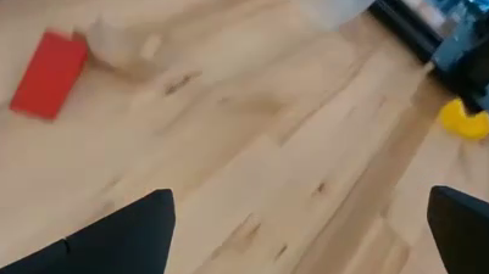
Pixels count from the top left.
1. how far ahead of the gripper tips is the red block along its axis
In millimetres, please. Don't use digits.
One hundred eighty-eight millimetres
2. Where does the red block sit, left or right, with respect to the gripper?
Left
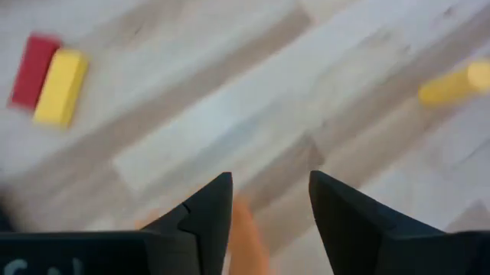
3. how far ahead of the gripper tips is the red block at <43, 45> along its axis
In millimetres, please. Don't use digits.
One hundred sixty-eight millimetres
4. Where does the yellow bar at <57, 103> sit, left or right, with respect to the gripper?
Left
